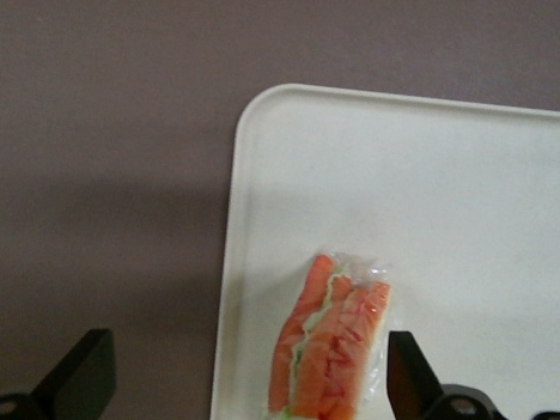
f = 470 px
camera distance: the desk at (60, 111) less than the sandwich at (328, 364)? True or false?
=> false
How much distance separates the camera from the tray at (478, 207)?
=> Estimated at 28.7 centimeters.
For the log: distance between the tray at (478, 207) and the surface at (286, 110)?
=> I'd say 13.4 centimeters.
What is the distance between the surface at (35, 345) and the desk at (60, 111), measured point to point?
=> Approximately 15.8 centimeters.
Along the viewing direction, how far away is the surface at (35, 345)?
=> 32.0 centimeters, roughly.
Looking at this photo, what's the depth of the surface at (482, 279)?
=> It's 29.3 centimeters away.
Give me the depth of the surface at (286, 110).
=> Depth: 28.4 centimeters.
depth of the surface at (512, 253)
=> It's 28.9 centimeters away.
